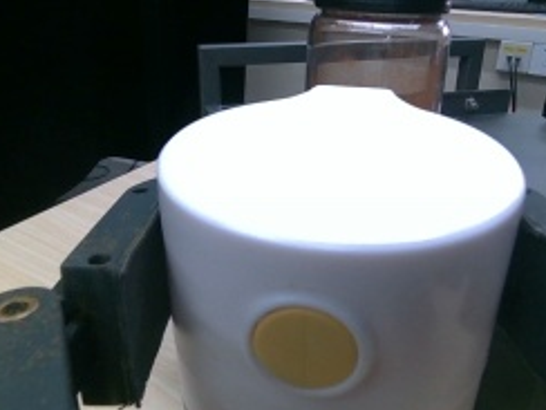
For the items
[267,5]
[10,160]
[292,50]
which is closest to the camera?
[292,50]

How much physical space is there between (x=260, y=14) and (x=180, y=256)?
5.782ft

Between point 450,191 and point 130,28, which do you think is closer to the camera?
point 450,191

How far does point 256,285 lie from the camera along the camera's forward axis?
0.224 ft

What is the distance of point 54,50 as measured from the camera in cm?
136.1

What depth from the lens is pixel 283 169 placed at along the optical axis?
0.252 ft

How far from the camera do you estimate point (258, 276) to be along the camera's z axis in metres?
0.067

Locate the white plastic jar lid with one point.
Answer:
(343, 184)

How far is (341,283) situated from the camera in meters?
0.065

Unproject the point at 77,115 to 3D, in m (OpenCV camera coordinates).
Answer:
(-0.597, -0.274, 1.479)

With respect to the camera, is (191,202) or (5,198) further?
(5,198)

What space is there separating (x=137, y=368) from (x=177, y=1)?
5.107 feet

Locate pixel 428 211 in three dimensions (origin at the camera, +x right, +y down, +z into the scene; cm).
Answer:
(2.2, 0.1, 6.8)

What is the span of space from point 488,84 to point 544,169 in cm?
130.5

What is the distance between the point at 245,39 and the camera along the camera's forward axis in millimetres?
1447

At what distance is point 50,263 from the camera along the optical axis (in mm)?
382

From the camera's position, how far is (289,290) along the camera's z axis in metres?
0.067

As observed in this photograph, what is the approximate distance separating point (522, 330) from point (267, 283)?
4.9 centimetres
